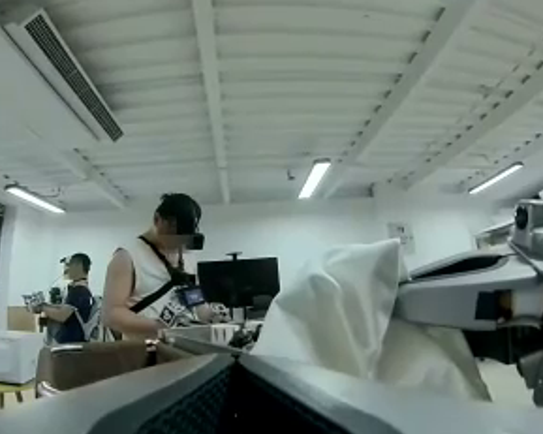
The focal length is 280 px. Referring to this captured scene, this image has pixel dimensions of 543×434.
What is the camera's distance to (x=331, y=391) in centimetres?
7.8

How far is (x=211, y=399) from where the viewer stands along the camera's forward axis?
0.285 ft

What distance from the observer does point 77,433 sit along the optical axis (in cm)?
4.6

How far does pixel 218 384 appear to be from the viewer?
0.092 m

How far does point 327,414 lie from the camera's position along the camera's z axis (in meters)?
0.066

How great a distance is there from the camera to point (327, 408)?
69 mm

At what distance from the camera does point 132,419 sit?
0.185 ft
